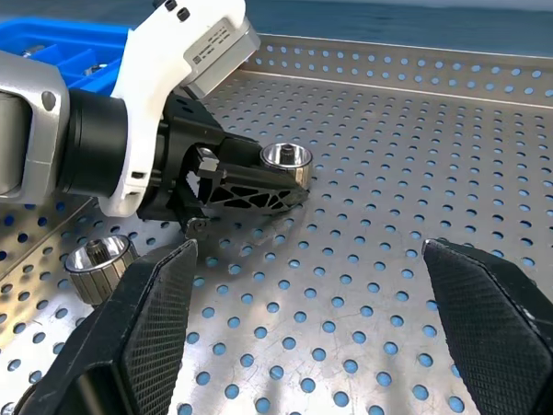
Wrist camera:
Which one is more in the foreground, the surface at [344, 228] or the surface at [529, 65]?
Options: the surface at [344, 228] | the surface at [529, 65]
the surface at [344, 228]
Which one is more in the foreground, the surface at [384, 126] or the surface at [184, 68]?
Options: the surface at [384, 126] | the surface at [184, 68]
the surface at [184, 68]
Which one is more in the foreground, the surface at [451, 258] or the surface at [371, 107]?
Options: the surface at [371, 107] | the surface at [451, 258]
the surface at [451, 258]
